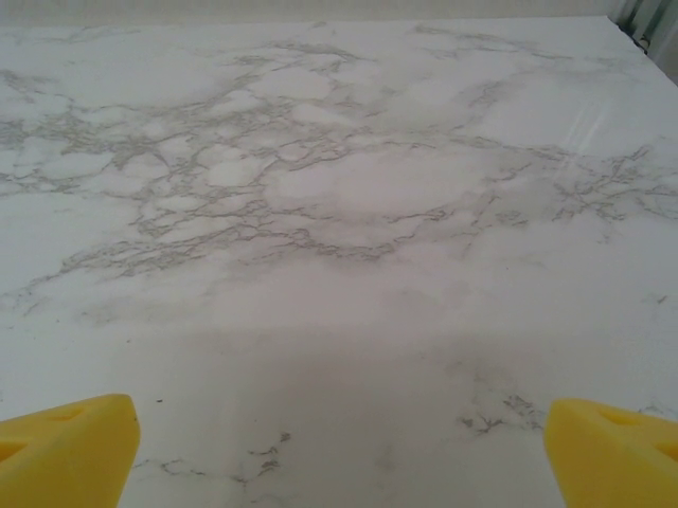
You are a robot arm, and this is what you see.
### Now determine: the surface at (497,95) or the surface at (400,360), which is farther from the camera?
surface at (497,95)

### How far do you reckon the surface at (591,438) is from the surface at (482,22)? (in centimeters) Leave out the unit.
38.0

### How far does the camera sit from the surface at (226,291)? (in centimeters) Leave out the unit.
18.8

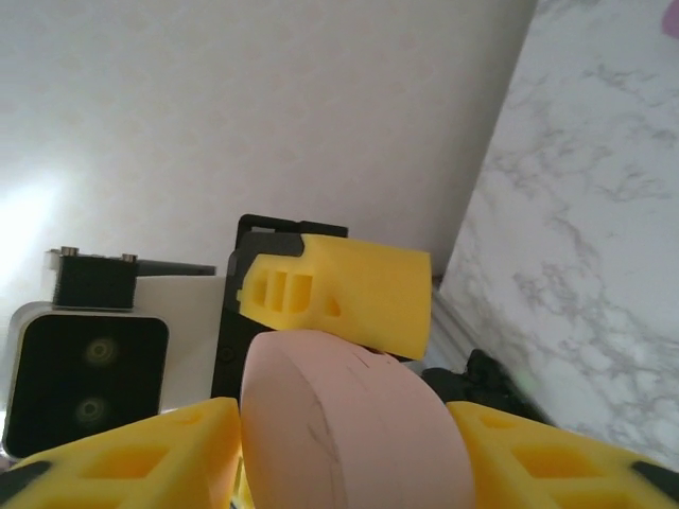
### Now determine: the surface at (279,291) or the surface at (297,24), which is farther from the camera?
surface at (297,24)

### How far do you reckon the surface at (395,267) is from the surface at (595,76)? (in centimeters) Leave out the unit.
51.5

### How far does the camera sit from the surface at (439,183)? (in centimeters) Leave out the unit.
73.8

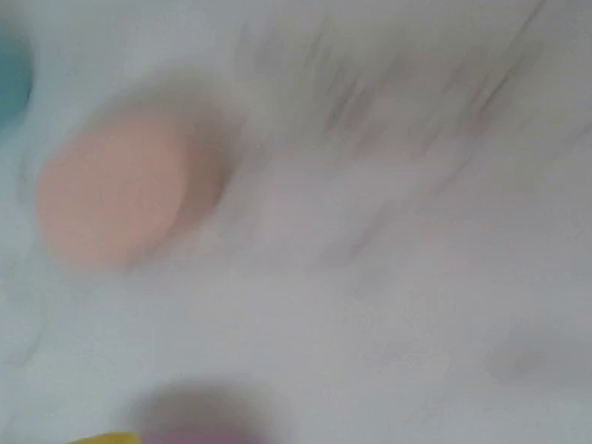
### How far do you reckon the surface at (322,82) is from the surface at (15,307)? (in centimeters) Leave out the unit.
14.5

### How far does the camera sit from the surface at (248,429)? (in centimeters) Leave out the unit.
20.0

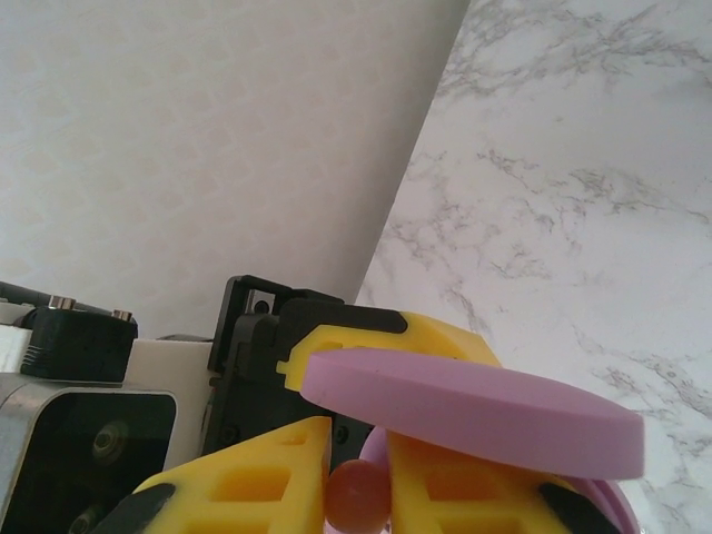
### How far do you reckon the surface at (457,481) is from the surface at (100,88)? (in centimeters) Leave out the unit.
59.9

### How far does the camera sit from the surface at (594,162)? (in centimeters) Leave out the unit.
41.3

